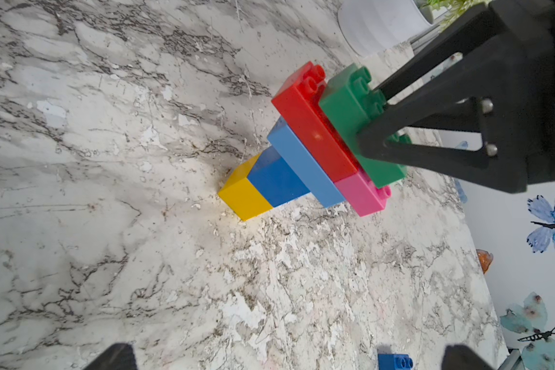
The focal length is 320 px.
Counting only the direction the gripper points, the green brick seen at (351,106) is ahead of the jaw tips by 9.3 centimetres.
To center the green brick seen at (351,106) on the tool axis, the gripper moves 3.2 centimetres to the right and 4.4 centimetres up.
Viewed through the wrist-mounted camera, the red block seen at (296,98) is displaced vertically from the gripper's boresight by 4.5 centimetres up.
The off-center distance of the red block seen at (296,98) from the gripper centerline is 0.6 centimetres to the right.
